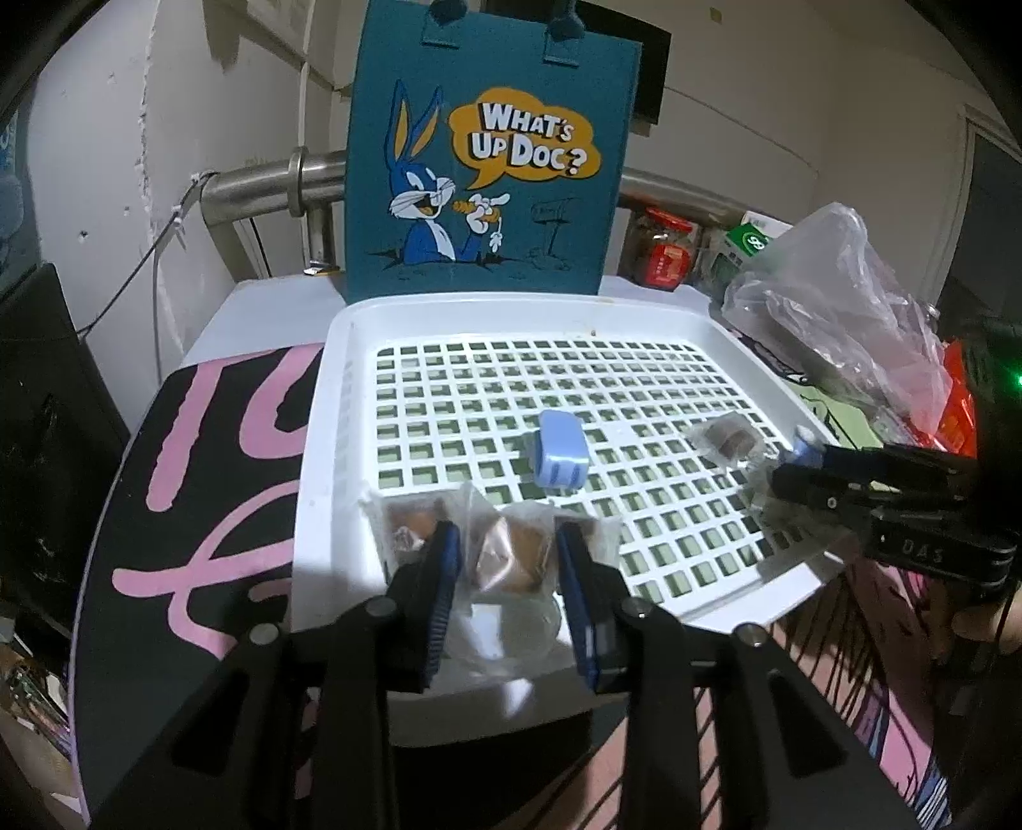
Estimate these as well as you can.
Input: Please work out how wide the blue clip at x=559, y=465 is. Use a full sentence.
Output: The true width of the blue clip at x=559, y=465 is 23 millimetres.
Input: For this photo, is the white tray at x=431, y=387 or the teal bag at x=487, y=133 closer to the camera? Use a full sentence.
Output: In this photo, of the white tray at x=431, y=387 and the teal bag at x=487, y=133, the one closer to the camera is the white tray.
